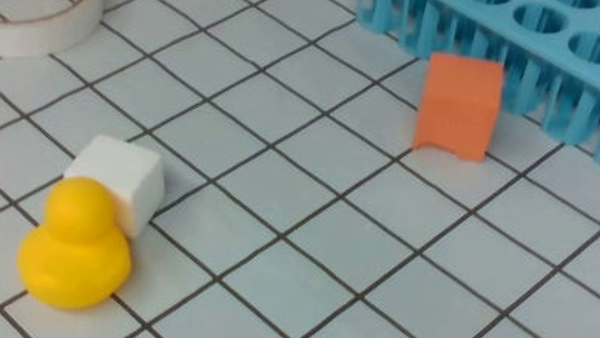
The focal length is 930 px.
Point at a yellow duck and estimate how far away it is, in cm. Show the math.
Position in the image: (74, 260)
Opposite edges: (50, 304), (110, 196)
Apparent size = √((110 − 50)² + (304 − 196)²) = 124 px
True size ≈ 5.2 cm
Distance from the camera = focal length × true size / apparent size = 930 × 5.2 / 124 = 39.0 cm
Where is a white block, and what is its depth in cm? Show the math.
Position in the image: (127, 167)
Opposite edges: (90, 145), (157, 209)
Apparent size = √((157 − 90)² + (209 − 145)²) = 93 px
True size ≈ 4.2 cm
Distance from the camera = focal length × true size / apparent size = 930 × 4.2 / 93 = 42.0 cm
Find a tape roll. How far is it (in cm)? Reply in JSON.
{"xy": [54, 33], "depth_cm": 52.0}
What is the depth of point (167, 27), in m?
0.547
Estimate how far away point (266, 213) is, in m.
0.439
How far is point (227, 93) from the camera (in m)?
0.499
